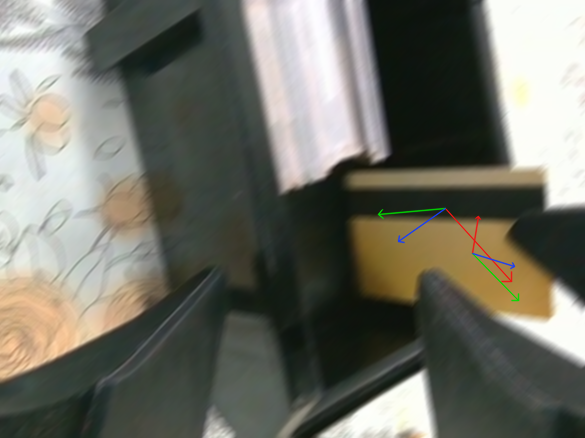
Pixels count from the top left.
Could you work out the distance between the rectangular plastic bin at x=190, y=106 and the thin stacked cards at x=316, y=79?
37 mm.
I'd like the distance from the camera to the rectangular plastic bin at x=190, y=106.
162 mm.
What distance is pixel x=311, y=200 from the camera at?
248 mm.
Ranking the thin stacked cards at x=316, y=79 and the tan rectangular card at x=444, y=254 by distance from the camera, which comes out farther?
The tan rectangular card.
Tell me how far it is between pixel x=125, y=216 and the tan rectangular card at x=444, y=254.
115 mm.
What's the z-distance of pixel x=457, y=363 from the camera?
104 mm.
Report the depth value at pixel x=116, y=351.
93 mm.
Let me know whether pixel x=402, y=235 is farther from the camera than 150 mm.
Yes.
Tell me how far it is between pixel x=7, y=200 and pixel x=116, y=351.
106 mm.
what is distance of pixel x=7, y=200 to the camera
178 mm.
